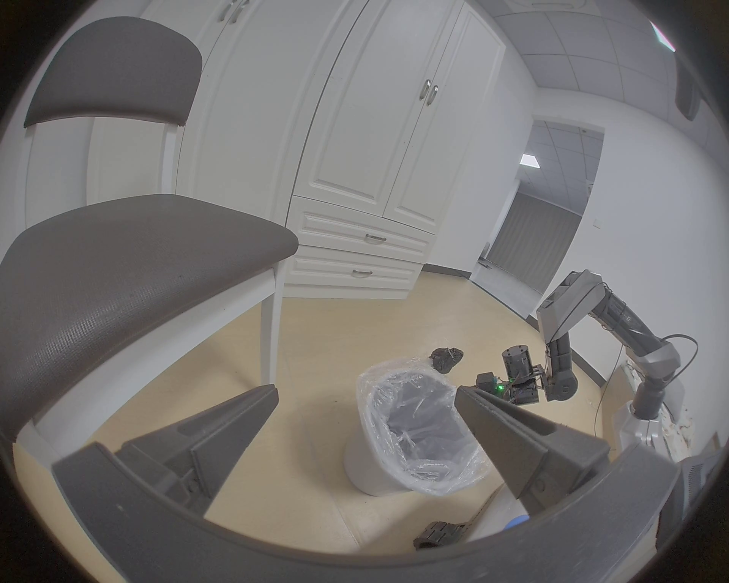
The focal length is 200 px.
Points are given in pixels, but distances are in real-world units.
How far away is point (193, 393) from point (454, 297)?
177.5cm

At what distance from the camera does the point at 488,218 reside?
2039mm

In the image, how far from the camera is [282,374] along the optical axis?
533mm

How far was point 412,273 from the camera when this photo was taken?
113.2 centimetres

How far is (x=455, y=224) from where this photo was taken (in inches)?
73.19

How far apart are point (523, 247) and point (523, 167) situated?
2.144 m

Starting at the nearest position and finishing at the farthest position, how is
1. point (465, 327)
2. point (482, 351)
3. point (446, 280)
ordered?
1. point (482, 351)
2. point (465, 327)
3. point (446, 280)

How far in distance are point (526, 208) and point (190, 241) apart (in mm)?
6758

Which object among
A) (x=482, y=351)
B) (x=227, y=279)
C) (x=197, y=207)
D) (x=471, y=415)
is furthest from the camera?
(x=482, y=351)

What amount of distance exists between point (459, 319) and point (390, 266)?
65.6cm

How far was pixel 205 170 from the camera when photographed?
1.479ft

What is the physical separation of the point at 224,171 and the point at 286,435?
0.774m

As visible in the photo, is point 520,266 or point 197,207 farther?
point 520,266

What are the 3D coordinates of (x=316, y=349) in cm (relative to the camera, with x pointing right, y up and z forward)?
(-17.0, -19.7, 67.0)

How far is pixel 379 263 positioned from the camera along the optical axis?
0.980 meters

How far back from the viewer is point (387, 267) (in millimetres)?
1020

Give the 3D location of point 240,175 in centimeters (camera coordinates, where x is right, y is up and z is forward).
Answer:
(-40.0, 38.1, 51.2)

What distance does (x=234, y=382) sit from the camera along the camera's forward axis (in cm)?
44.9

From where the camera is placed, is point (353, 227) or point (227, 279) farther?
point (353, 227)

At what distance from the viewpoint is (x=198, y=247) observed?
0.139 m

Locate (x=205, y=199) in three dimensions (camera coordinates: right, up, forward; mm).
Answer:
(-522, 309, 499)

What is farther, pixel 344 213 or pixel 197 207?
pixel 344 213

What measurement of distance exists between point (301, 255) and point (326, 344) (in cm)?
37.1
